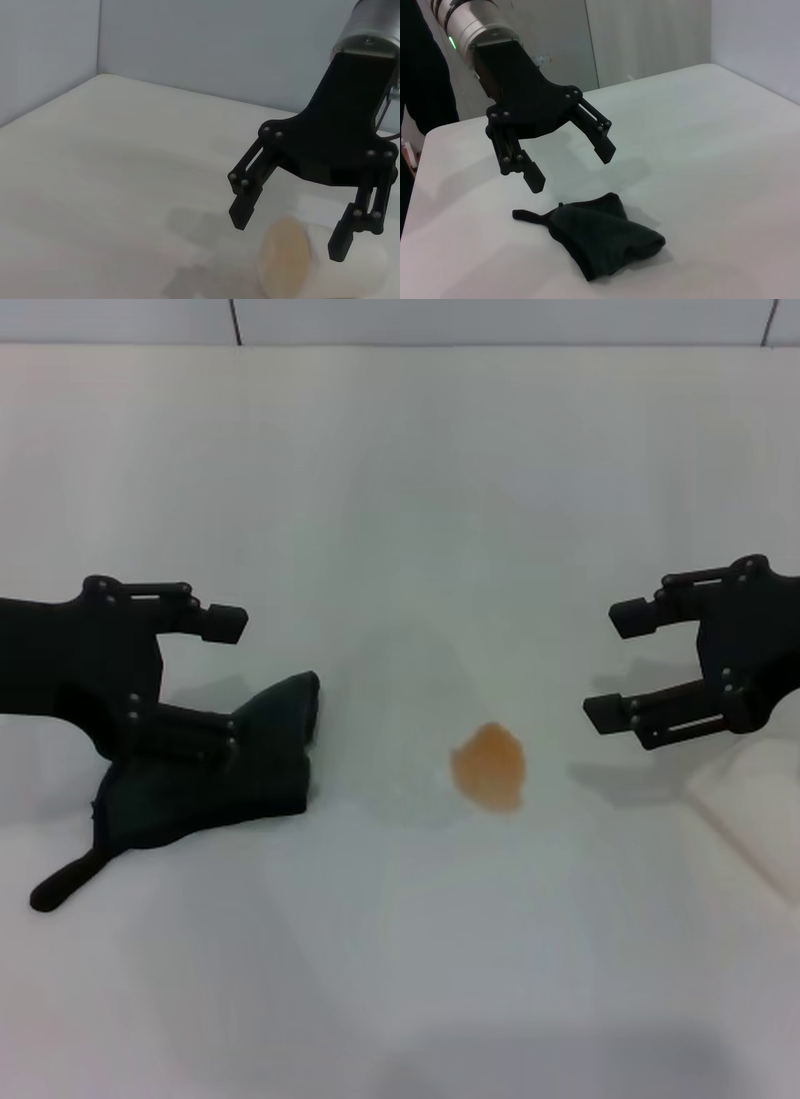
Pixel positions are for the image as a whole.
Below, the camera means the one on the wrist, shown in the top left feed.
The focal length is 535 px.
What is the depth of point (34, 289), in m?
0.425
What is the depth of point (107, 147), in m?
0.677
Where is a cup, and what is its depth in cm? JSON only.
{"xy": [336, 273], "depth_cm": 42.1}
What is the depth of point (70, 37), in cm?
80.7
